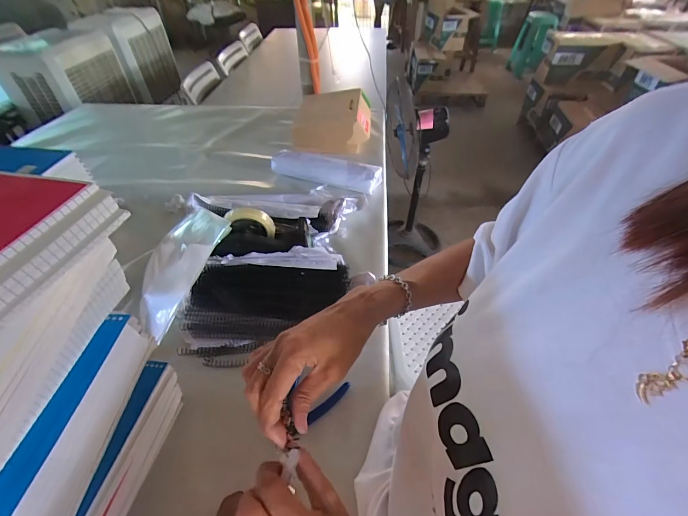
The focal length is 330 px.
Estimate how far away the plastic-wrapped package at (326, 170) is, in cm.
88.4
